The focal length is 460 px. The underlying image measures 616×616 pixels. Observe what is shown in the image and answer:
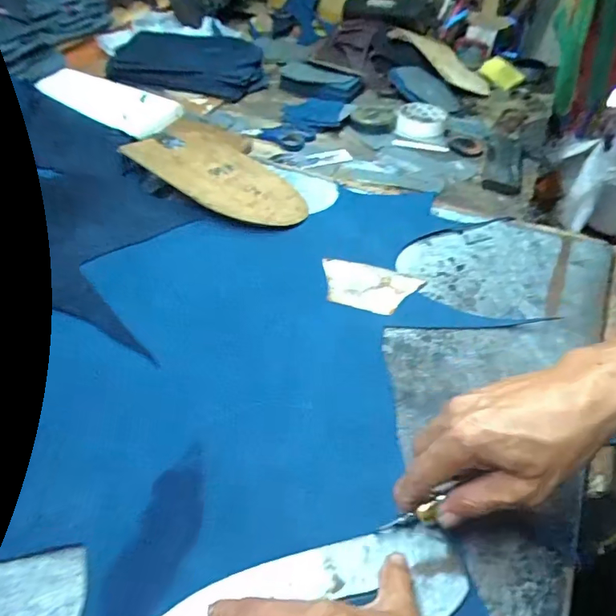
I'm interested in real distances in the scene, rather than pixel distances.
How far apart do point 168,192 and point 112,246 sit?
0.387 feet

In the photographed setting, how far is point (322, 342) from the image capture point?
448 mm

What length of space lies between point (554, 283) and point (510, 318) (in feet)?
0.259

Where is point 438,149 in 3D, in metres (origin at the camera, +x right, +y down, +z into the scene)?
(0.214, -0.259, 0.749)

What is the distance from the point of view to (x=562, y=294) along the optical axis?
1.574 feet

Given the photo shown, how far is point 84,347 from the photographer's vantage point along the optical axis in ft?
1.406

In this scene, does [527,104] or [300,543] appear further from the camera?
[527,104]

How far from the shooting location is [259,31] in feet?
3.620

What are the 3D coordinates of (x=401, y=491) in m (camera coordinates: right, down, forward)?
(0.064, 0.125, 0.313)

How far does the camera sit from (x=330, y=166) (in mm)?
709

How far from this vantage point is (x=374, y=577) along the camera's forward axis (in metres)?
0.309

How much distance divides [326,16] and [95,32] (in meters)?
0.570

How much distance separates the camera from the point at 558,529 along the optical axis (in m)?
0.324

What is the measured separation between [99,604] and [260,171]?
1.699 ft

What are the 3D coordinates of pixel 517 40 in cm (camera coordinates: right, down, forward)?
(50.0, -63.8, 109.1)

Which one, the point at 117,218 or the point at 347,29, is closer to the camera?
the point at 117,218

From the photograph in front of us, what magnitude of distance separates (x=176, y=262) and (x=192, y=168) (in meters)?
0.160

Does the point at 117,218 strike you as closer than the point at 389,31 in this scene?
Yes

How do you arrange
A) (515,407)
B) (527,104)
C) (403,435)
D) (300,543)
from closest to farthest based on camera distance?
(515,407)
(300,543)
(403,435)
(527,104)

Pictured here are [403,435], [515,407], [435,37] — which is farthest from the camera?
[435,37]

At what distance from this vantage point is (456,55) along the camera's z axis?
1.014 m

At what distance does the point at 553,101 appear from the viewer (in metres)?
0.921

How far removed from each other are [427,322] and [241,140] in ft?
1.499
